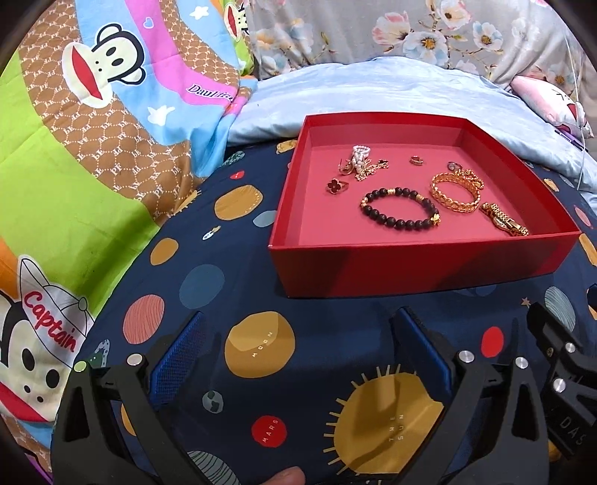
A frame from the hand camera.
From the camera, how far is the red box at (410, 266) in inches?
about 4.4 inches
